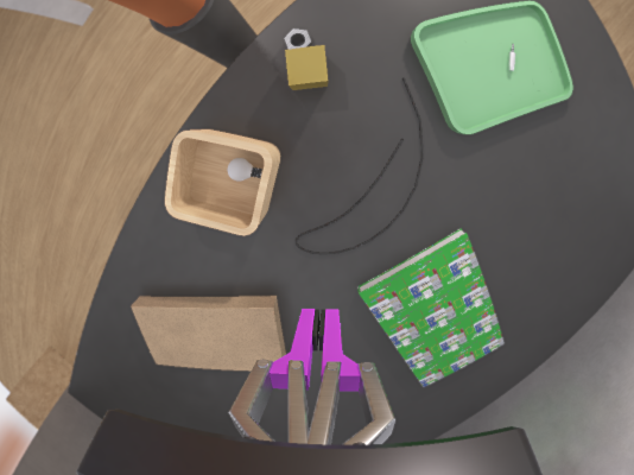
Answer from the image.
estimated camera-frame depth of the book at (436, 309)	15 inches.
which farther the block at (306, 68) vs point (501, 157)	Point (501, 157).
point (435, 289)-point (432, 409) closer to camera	Point (435, 289).
